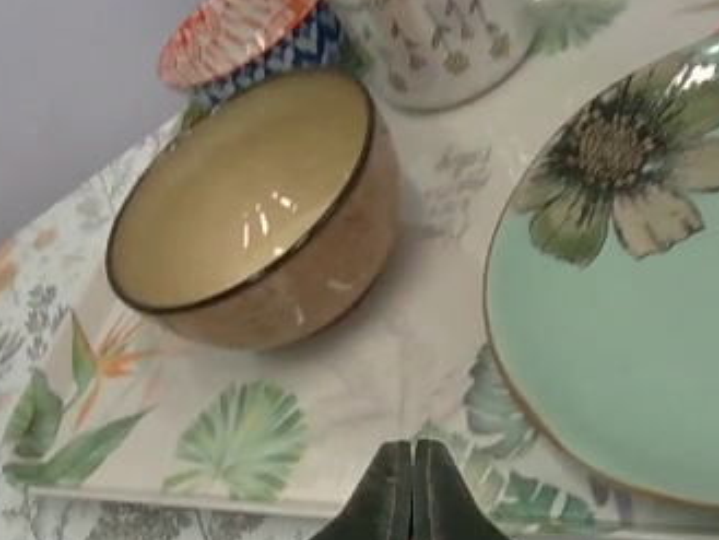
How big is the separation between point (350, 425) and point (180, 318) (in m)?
0.076

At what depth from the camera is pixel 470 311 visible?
0.335 m

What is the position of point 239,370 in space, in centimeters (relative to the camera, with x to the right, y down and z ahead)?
(-5.3, 4.5, 38.6)

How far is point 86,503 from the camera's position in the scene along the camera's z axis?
0.392 metres

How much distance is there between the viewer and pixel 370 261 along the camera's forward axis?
333mm

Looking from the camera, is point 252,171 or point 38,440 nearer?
point 252,171

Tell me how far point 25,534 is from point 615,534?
0.285 meters

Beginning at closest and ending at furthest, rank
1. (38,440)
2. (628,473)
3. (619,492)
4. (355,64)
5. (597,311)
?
(628,473) → (619,492) → (597,311) → (38,440) → (355,64)

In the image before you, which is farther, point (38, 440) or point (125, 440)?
point (38, 440)

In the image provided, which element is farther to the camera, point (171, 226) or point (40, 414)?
point (40, 414)

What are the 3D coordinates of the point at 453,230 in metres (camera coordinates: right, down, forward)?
(0.040, -0.016, 0.370)

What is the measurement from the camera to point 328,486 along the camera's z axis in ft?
1.045

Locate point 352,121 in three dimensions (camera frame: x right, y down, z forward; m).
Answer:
(-0.002, -0.059, 0.355)

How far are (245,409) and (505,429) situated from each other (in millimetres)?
124

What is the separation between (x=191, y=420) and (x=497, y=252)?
160mm

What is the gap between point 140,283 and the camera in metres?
0.362

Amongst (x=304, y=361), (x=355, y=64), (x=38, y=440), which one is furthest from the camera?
(x=355, y=64)

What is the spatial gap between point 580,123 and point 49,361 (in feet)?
0.953

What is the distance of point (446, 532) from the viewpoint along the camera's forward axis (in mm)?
97

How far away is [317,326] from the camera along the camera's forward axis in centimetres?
33.9

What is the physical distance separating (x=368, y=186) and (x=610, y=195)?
9.1cm

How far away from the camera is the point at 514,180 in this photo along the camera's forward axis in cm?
37.0

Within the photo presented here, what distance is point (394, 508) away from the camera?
0.106 metres
